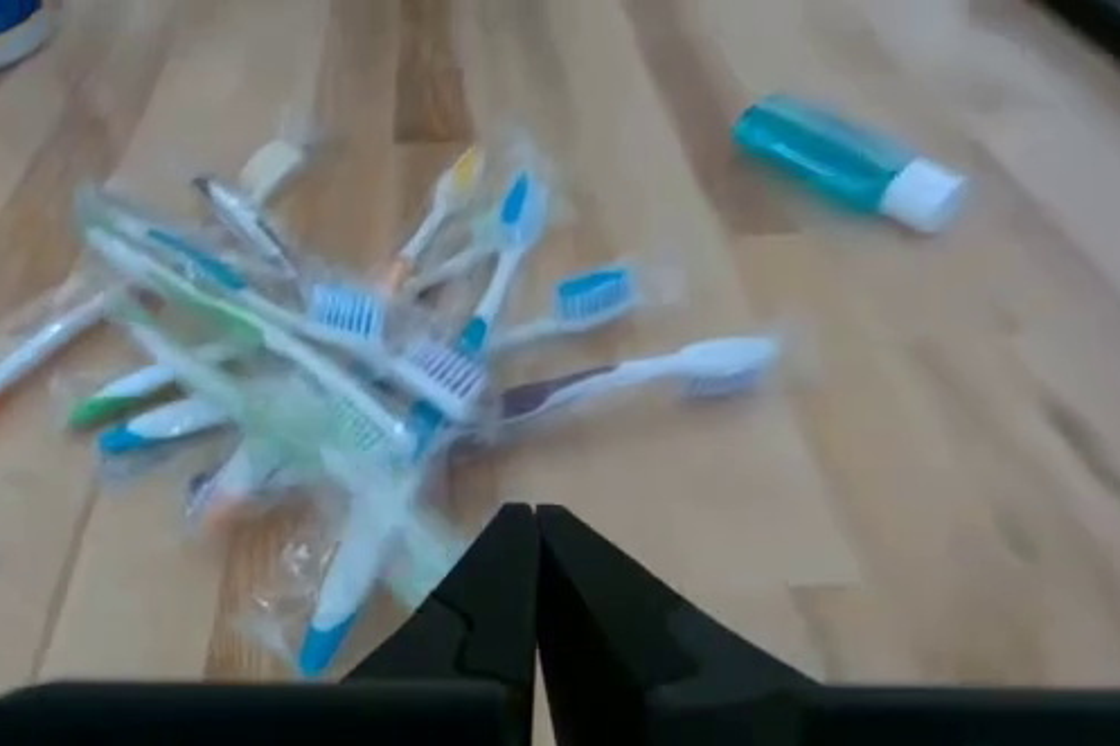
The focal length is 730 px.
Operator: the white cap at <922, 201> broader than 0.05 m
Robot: No
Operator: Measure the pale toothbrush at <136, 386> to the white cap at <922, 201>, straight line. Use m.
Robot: 0.291
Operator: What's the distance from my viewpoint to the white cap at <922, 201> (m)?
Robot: 0.274
